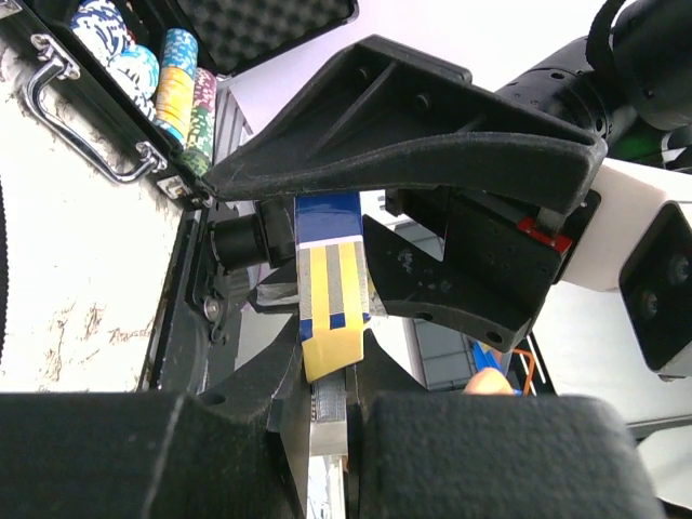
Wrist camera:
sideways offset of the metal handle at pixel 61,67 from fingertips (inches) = left: 7.6
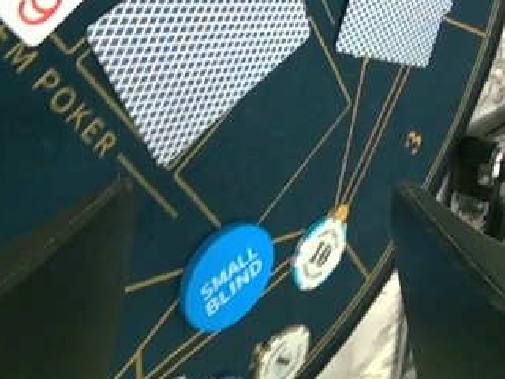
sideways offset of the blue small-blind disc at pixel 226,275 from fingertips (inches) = left: 0.8
